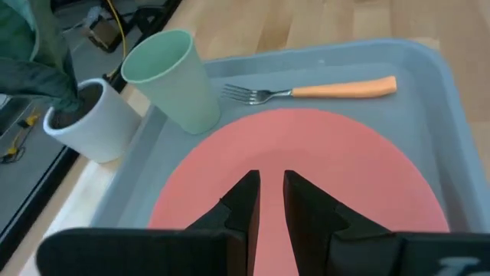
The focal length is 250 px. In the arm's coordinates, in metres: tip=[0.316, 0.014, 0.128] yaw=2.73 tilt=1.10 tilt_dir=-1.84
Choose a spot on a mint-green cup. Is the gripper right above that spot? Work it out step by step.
Mint-green cup: at (172, 77)
Where the gripper would land: (301, 264)
Offset right in the image ≈ -0.093 m
Offset up in the image ≈ 0.147 m
Image right, in the arm's axes = (cos(yaw), sin(yaw)) = (cos(2.73), sin(2.73)) = (-0.916, 0.400)
Image up, in the arm's axes = (-sin(yaw), cos(yaw)) = (-0.400, -0.916)
Move = offset right * image right + offset up * image up = -0.093 * (-0.916, 0.400) + 0.147 * (-0.400, -0.916) = (0.026, -0.172) m
Target = tip + move = (0.316, 0.014) + (0.026, -0.172) = (0.342, -0.158) m
Distance to move = sqrt(0.026^2 + (-0.172)^2) = 0.174 m
Lined up (within 0.02 m)? 0.174 >= 0.02, so no
